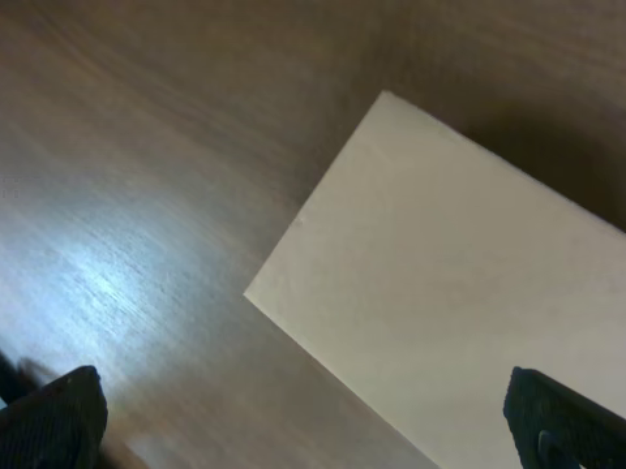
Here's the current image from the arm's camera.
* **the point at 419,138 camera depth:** 212mm.
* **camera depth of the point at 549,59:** 286mm.
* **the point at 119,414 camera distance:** 396mm.
